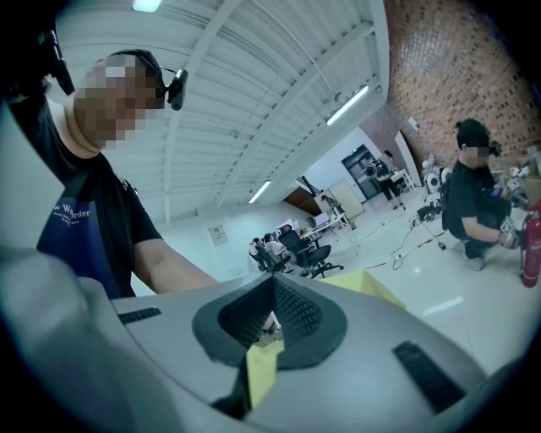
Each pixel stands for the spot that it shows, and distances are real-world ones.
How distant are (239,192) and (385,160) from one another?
7379 mm

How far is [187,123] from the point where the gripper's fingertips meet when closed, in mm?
2218

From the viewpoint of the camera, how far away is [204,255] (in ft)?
10.626

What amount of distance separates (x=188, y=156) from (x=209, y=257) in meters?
2.628

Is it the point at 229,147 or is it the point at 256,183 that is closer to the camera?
the point at 229,147

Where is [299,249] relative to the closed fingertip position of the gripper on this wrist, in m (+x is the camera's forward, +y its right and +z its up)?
(2.132, 0.516, -0.585)

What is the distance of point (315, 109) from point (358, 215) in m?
4.443

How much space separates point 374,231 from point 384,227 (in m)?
0.231

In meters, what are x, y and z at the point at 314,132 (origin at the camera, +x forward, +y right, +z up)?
(3.023, 1.171, 2.199)

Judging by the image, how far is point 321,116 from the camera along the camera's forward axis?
8.347ft

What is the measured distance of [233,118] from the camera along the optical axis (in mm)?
1752

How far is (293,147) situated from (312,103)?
1.360 meters

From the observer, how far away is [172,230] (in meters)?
3.016

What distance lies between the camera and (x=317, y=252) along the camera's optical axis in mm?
2028

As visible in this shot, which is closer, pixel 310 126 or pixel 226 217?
pixel 310 126

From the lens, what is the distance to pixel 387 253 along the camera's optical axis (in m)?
1.420

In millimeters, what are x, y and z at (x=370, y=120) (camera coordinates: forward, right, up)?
(3994, 4322, 4068)

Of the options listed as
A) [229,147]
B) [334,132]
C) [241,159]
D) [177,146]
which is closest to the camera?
[177,146]

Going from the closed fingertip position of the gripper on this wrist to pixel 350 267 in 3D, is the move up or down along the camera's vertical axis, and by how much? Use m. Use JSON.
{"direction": "down", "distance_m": 0.810}

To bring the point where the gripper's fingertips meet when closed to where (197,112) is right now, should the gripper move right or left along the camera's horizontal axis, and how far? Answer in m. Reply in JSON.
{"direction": "left", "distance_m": 1.013}

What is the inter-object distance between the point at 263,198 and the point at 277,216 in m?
1.032

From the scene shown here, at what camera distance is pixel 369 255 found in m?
1.698

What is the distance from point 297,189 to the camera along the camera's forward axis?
593.9 centimetres

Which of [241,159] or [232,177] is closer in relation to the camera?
[241,159]

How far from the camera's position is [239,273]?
11.652 ft

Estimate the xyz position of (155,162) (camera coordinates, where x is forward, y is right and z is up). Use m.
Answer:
(1.622, -1.928, 0.852)

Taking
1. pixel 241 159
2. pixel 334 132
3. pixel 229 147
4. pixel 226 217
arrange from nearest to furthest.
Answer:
pixel 229 147
pixel 241 159
pixel 334 132
pixel 226 217
